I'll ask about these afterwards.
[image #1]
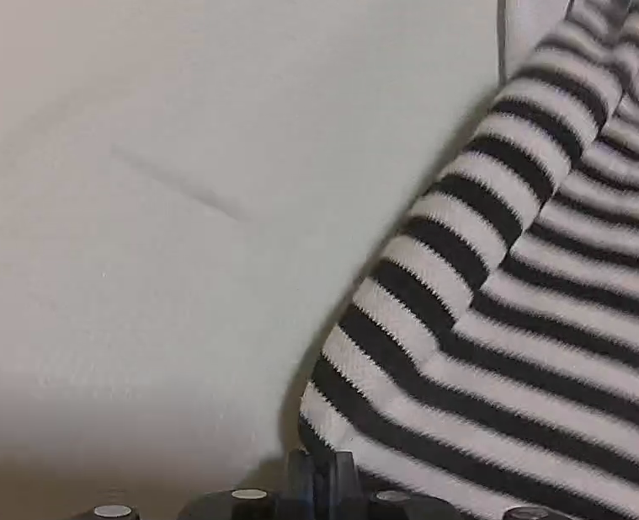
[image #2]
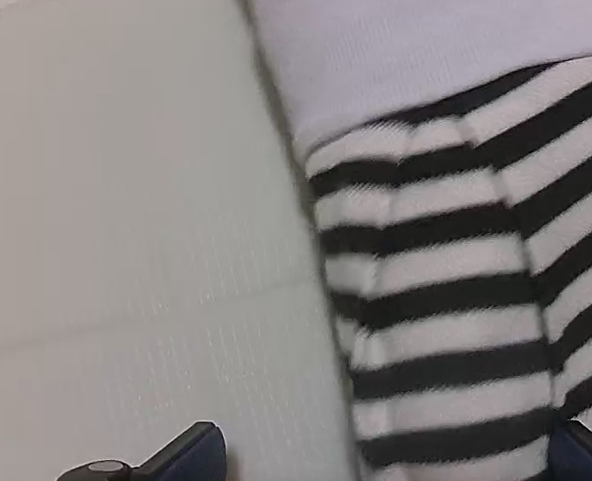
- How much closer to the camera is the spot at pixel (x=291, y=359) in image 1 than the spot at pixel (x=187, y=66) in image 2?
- 52 mm
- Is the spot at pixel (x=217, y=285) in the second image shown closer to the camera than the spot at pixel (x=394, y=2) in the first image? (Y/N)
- Y
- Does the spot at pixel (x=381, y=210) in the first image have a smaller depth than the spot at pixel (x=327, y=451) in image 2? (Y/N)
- N
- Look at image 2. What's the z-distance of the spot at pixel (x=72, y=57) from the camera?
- approx. 243 mm
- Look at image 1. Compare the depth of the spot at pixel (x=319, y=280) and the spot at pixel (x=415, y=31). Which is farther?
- the spot at pixel (x=415, y=31)
